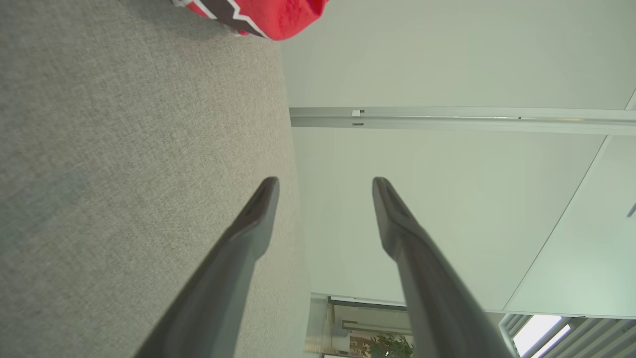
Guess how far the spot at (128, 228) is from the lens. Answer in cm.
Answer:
13.1 centimetres
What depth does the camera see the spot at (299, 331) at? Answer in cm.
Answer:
52.1 centimetres
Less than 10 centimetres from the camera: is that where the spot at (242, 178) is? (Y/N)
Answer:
N
